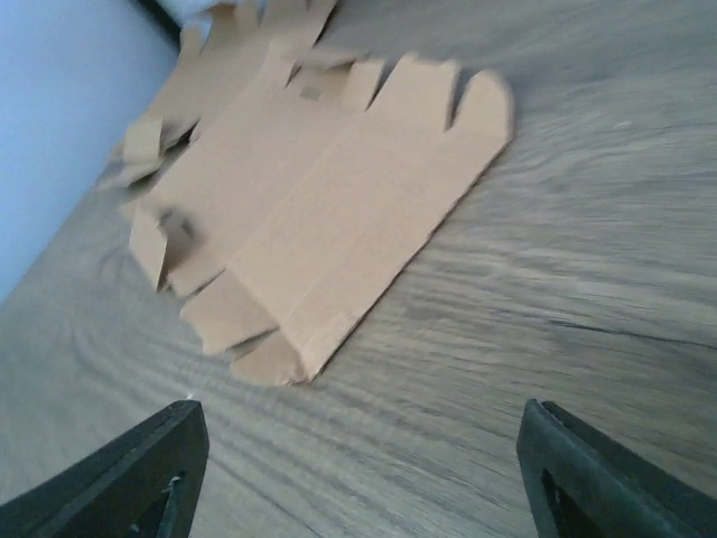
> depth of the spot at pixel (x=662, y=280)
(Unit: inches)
7.0in
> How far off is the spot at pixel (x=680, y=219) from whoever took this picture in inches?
7.3in
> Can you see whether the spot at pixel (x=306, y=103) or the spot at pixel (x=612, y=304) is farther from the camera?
The spot at pixel (x=306, y=103)
